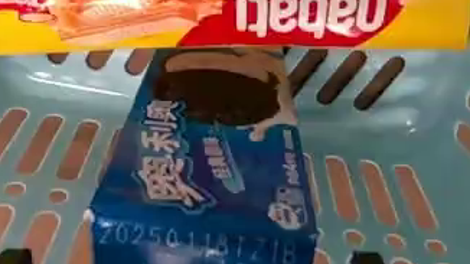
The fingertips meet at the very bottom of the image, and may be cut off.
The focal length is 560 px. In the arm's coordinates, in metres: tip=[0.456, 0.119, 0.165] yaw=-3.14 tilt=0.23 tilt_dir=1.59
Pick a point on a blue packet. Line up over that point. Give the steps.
Blue packet: at (201, 247)
Where the gripper would land: (195, 261)
Offset right in the picture ≈ 0.002 m
Offset up in the picture ≈ 0.012 m
Picture right, in the arm's axes = (cos(yaw), sin(yaw)) = (cos(-3.14), sin(-3.14)) = (-1.000, -0.002)
Picture up, in the arm's axes = (-sin(yaw), cos(yaw)) = (0.002, -1.000)
Move = offset right · picture right + offset up · picture up = 0.002 · (-1.000, -0.002) + 0.012 · (0.002, -1.000) = (-0.002, -0.012) m
Target = tip + move = (0.456, 0.119) + (-0.002, -0.012) = (0.454, 0.107) m
Length of the move = √((-0.002)² + (-0.012)²) = 0.012 m
Lined up already (within 0.02 m)? 0.012 < 0.02, so yes
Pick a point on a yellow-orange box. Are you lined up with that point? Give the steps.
Yellow-orange box: at (201, 5)
Where the gripper would land: (195, 261)
Offset right in the picture ≈ 0.000 m
Offset up in the picture ≈ 0.058 m
Picture right, in the arm's axes = (cos(yaw), sin(yaw)) = (cos(-3.14), sin(-3.14)) = (-1.000, -0.002)
Picture up, in the arm's axes = (-sin(yaw), cos(yaw)) = (0.002, -1.000)
Move = offset right · picture right + offset up · picture up = 0.000 · (-1.000, -0.002) + 0.058 · (0.002, -1.000) = (0.000, -0.058) m
Target = tip + move = (0.456, 0.119) + (0.000, -0.058) = (0.456, 0.061) m
Length of the move = √(0.000² + (-0.058)²) = 0.058 m
Lined up (within 0.02 m)? 0.058 ≥ 0.02, so no
